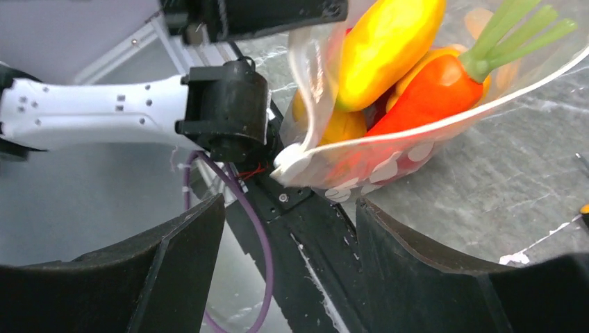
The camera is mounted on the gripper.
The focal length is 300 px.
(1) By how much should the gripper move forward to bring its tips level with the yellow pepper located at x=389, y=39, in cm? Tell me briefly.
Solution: Around 12.2 cm to go.
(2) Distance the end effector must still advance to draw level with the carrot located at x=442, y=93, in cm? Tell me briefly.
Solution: 7.7 cm more.
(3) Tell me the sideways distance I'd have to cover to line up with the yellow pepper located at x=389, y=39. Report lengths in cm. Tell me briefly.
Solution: Close to 6.8 cm right.
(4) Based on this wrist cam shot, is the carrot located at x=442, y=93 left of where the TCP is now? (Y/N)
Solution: N
